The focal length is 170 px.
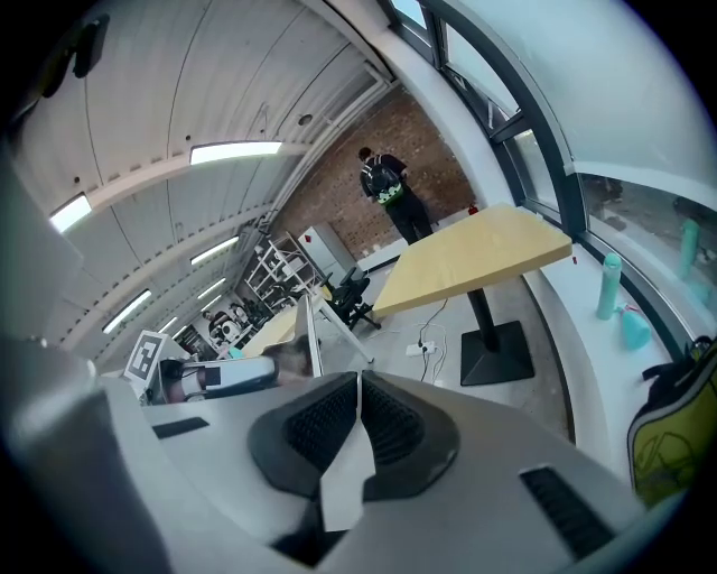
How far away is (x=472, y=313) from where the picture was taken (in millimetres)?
1170

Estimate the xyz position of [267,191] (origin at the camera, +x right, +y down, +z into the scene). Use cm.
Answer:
(-207.8, -220.7, 328.3)

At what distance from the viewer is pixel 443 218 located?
2.549 m

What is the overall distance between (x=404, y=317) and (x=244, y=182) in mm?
3486

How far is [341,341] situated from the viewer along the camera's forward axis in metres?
2.049

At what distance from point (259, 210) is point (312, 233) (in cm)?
185.2

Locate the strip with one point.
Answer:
[312, 332]

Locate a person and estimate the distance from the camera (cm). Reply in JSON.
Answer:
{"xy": [387, 185], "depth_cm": 173.9}

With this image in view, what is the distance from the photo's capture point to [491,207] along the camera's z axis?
0.669 m

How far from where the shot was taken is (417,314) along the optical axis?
62.53 inches

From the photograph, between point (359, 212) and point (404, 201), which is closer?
point (404, 201)

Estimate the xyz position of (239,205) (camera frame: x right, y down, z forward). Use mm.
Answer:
(-2552, -1759, 2978)

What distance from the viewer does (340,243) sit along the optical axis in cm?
356.7

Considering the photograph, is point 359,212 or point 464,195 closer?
point 464,195

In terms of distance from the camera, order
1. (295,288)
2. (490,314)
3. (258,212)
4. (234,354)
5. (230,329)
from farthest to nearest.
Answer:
(295,288), (258,212), (230,329), (234,354), (490,314)

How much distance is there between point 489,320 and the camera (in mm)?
702

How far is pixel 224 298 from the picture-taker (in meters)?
5.297

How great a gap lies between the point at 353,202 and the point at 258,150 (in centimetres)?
188.6

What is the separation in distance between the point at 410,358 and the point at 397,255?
2453 millimetres
